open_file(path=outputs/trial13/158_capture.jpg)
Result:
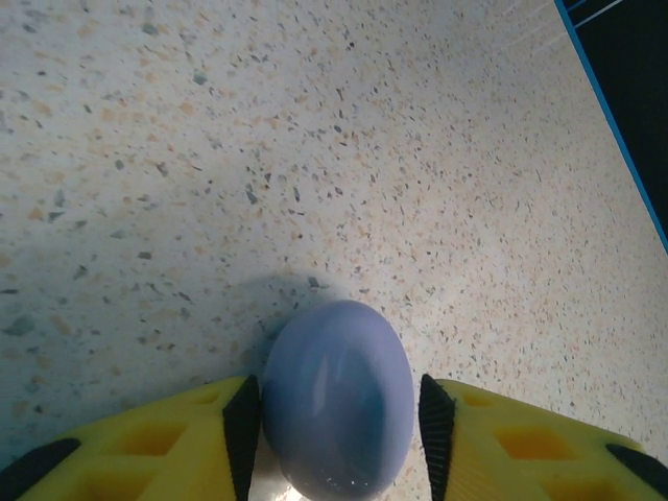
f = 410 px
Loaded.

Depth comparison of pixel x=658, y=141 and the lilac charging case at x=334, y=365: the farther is pixel x=658, y=141.
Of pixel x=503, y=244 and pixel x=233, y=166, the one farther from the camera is pixel x=503, y=244.
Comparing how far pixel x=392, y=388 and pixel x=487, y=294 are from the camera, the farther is pixel x=487, y=294.
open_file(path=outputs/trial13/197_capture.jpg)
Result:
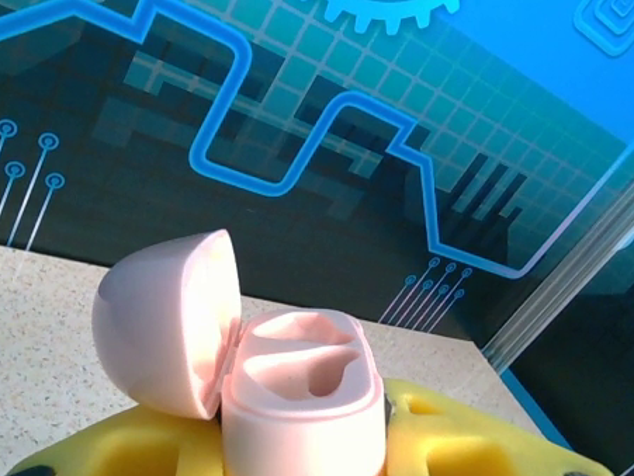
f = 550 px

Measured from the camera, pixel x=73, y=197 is 54.6 centimeters away.
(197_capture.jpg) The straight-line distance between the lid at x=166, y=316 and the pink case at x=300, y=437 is 2.1 centimeters.
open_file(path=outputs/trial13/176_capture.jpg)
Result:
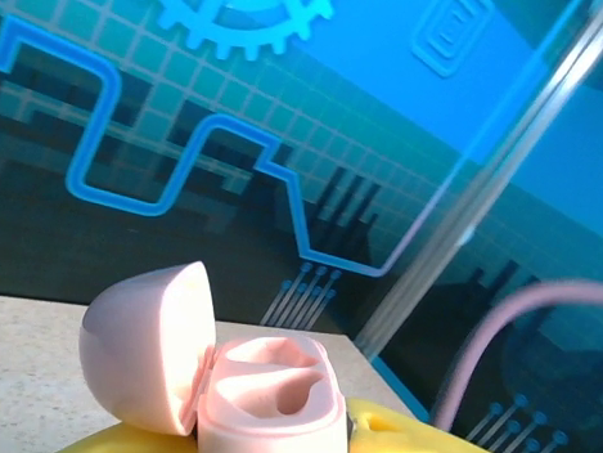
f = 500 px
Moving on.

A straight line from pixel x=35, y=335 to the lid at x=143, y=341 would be 55.1 centimeters long.
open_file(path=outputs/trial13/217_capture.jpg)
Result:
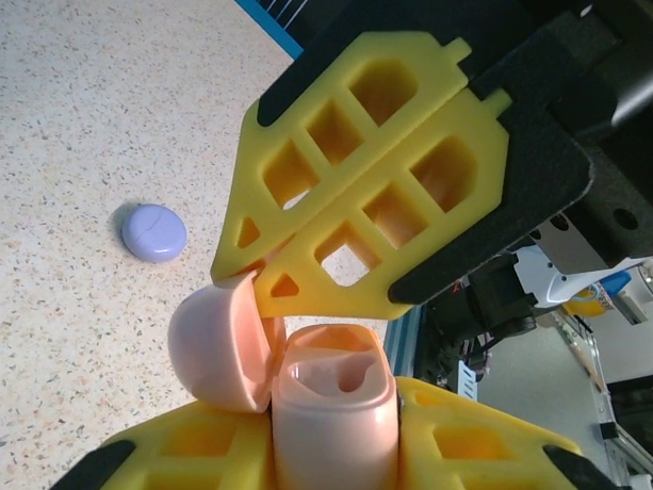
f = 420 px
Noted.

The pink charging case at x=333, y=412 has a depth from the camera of 5.8 centimeters.
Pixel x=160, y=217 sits 33.4 centimeters from the camera.
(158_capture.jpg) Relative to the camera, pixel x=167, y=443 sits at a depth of 6.7 centimeters.
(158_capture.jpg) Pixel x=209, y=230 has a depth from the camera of 10.7 centimeters.
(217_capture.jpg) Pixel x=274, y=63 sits 58.9 centimeters from the camera.
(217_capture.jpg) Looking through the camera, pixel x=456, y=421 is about 6.8 centimeters away.
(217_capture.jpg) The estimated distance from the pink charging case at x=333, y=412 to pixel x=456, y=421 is 2.3 centimeters.
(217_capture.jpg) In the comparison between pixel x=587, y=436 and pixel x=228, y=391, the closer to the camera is pixel x=228, y=391.
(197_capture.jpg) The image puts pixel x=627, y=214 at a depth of 86.0 centimeters.
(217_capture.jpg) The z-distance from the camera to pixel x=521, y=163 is 6.7 centimeters.
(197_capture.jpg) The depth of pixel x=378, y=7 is 54.4 centimeters.
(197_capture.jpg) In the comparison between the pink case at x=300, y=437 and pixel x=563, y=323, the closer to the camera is the pink case at x=300, y=437.
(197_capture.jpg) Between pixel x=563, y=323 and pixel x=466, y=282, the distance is 20.0 centimeters.
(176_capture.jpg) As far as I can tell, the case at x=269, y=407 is 7.2 centimeters from the camera.
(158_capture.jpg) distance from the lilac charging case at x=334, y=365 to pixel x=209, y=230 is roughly 4.8 centimeters
